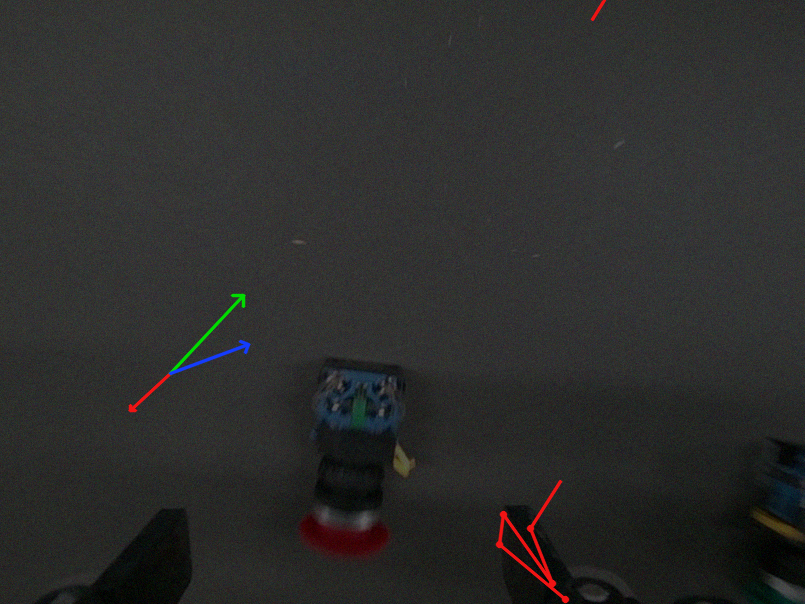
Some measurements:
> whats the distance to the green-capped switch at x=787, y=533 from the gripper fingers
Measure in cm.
Estimated at 19.8 centimetres.
